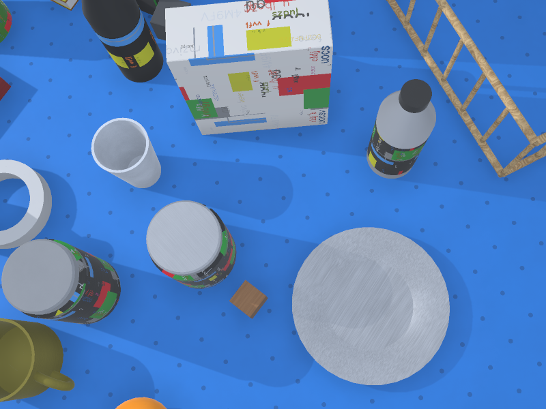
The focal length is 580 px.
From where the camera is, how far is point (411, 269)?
69.5 centimetres

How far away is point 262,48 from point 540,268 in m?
0.420

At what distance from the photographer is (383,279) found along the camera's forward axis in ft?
2.295

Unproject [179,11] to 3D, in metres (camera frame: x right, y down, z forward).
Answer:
(-0.094, -0.194, 0.585)

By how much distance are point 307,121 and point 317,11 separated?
7.43 inches

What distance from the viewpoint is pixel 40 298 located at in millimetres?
576

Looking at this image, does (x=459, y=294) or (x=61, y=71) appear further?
(x=61, y=71)

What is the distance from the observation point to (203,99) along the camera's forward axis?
0.661 meters

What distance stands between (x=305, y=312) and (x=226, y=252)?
0.123 m

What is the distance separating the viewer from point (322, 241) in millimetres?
720

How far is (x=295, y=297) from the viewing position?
27.12 inches

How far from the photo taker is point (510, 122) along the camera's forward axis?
0.743 metres

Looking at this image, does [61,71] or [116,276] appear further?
[61,71]

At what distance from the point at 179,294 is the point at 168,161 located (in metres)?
0.173

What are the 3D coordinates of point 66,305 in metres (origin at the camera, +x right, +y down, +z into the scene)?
(-0.208, 0.102, 0.590)

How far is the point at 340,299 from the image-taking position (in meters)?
0.697

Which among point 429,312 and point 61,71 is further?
point 61,71

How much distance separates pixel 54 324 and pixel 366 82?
49.9 centimetres

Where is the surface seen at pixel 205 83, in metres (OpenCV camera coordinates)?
(-0.072, -0.129, 0.623)

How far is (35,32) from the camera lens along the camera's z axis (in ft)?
2.683

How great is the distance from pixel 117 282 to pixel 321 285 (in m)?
0.246
